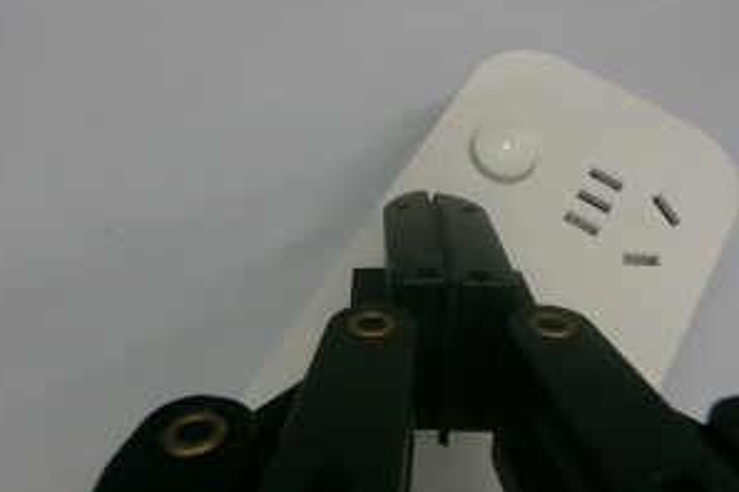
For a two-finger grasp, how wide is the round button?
I'd put it at 1.4 centimeters.
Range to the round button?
Maybe 12.2 centimeters.
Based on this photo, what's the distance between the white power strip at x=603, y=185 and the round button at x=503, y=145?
Approximately 2.4 centimeters.
